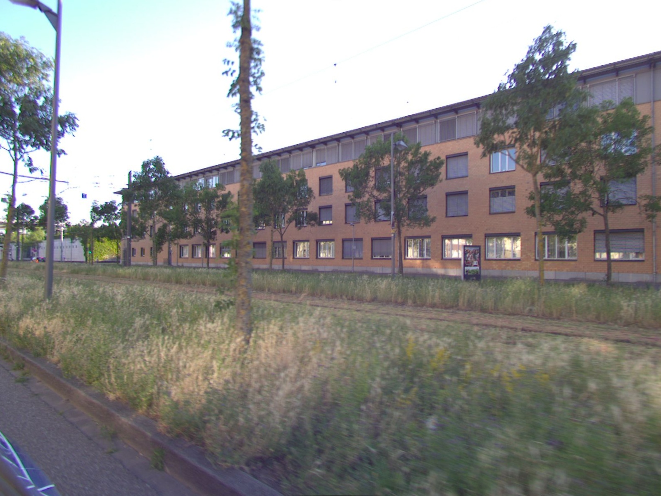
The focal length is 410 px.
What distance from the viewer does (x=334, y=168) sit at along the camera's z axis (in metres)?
43.5

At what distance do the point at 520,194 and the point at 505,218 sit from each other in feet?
6.38

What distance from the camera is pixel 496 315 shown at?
1096 centimetres

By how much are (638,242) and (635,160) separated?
22.4 ft

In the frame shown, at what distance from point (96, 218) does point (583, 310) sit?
40878 mm

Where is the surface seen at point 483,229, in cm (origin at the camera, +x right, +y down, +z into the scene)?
(1216, -144, 3248)

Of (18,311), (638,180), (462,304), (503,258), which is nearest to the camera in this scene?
(18,311)

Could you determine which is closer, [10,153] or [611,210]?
[10,153]

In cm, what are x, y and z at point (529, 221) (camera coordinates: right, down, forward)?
(1472, -193, 3017)

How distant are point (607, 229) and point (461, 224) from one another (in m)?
10.2

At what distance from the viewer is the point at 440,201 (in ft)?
115

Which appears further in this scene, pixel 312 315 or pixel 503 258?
pixel 503 258

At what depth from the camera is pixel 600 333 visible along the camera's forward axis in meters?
8.44

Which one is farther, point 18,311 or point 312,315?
point 312,315

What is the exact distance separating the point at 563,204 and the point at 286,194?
48.5 feet

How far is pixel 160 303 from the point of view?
8.54m

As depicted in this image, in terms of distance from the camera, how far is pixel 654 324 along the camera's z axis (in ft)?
29.0

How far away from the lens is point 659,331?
8.56 metres

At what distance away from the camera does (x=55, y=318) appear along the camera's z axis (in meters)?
7.48

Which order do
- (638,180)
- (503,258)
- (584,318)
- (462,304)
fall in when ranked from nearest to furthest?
(584,318) → (462,304) → (638,180) → (503,258)

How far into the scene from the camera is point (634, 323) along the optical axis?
915 cm

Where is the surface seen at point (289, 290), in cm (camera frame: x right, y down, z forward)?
(-167, 170, 1696)

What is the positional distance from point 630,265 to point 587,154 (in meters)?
10.7
